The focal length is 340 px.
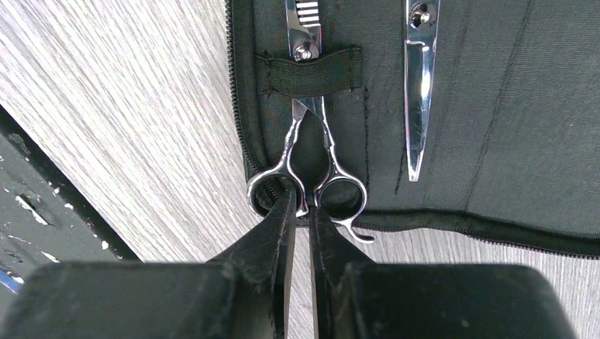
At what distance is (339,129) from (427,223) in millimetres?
68

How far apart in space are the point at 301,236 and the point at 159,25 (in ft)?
0.38

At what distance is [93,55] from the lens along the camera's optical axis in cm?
12.7

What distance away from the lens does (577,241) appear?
16.4 cm

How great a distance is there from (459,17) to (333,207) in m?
0.09

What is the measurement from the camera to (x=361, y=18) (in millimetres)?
119

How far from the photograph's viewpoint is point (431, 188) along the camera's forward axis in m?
0.16

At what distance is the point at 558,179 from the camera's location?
0.484 feet

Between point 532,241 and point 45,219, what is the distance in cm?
24.3

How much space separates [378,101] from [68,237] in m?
0.17

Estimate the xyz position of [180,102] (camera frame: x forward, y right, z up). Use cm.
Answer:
(13.9, -4.9, 2.7)

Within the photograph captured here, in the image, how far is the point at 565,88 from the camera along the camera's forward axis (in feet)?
0.42

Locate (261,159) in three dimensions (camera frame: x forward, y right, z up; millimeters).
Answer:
(147, -17, 5)

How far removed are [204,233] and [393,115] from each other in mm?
111

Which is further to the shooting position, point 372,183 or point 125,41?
point 372,183

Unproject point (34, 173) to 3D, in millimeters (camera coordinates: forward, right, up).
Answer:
(152, -119, -2)

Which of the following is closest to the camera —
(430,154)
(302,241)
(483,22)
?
(483,22)

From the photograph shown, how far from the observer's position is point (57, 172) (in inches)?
6.10

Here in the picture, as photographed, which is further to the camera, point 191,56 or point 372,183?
point 372,183

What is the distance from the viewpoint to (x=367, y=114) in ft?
0.45

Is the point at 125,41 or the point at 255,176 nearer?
the point at 125,41

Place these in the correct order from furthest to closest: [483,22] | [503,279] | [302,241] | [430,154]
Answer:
[302,241], [430,154], [483,22], [503,279]

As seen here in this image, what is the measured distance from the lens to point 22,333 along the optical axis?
0.101 feet
